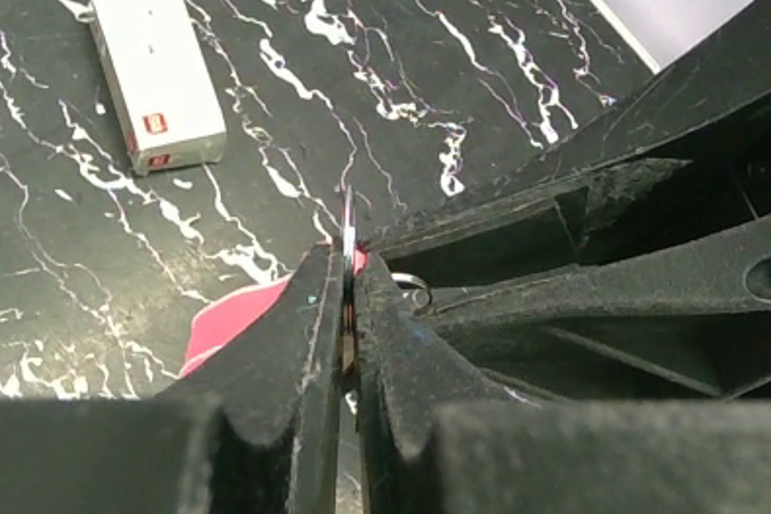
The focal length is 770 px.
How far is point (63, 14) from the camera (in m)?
0.480
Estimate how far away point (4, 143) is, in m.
0.436
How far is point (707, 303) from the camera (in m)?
0.142
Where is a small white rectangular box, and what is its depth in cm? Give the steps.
Pixel: (164, 96)
Edge pixels: (110, 86), (204, 58)
Apparent span = sqrt((204 - 110)**2 + (86 - 58)**2) = 98 px
True span ~ 5.7 cm
Depth = focal length * true span / apparent span = 770 * 5.7 / 98 = 44.8 cm
